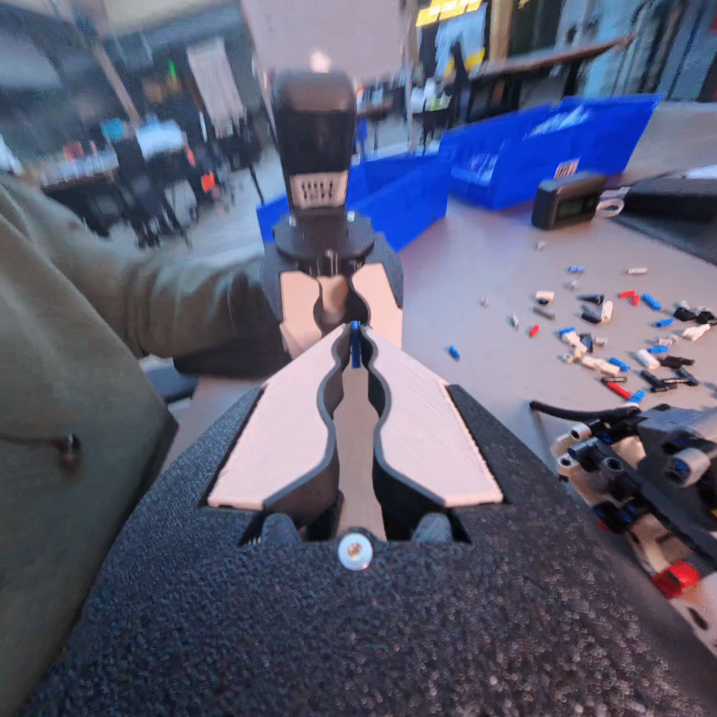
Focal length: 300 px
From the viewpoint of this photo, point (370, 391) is 11 cm away.
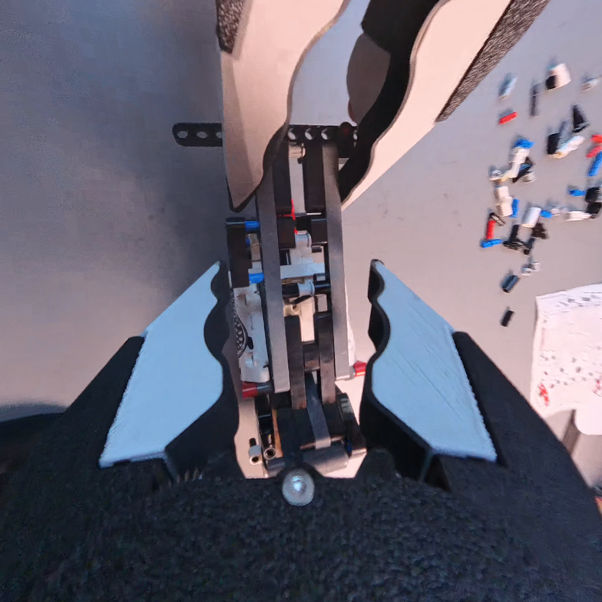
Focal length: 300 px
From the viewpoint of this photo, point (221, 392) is 7 cm away.
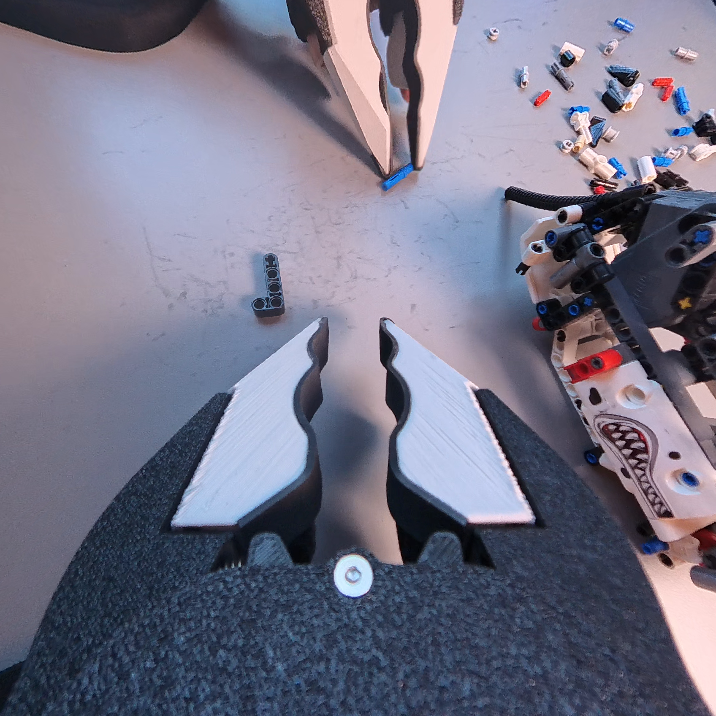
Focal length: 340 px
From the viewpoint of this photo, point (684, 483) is 12 cm away.
